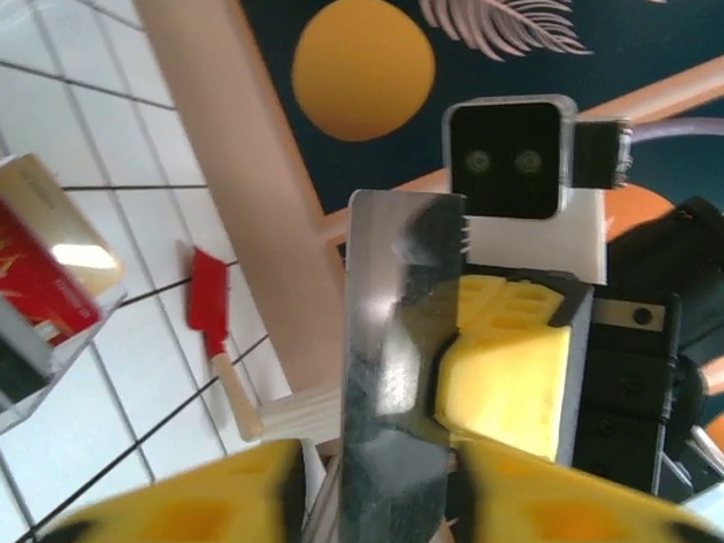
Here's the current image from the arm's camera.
What direction, left or right, puts the gripper in line with the red card at x=12, y=268?
I'm going with left.
Quick one: fingertip distance to the pale wooden handle at x=237, y=401, in mm?
About 432 millimeters.
how far is the tan card at x=59, y=207 away from the gripper tips
(in mm)
279 millimeters away.
The red card at x=12, y=268: how far in front of the fingers, along the direction the hand points, in mm?
Approximately 173 millimeters.
